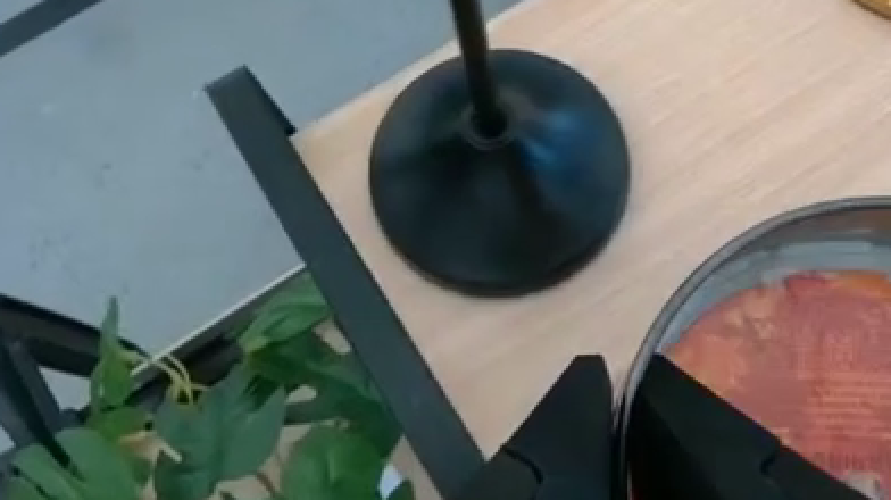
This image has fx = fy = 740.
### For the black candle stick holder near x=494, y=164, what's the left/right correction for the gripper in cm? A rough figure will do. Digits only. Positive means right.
-2

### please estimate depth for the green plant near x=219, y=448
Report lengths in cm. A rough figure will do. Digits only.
21

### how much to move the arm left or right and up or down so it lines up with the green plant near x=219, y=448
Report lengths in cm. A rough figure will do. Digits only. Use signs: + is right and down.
[-10, 7]

